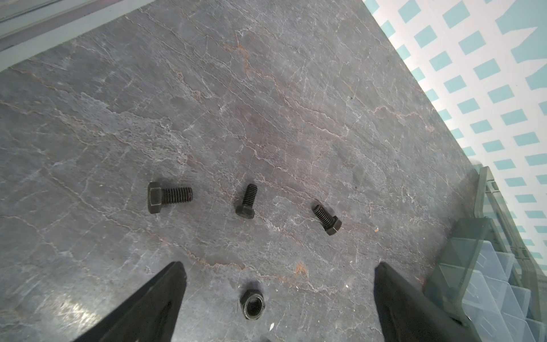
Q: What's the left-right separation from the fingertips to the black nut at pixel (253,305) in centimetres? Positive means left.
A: +2.2
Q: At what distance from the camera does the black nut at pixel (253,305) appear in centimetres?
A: 18.8
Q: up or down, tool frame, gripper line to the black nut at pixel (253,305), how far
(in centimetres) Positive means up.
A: -11.2
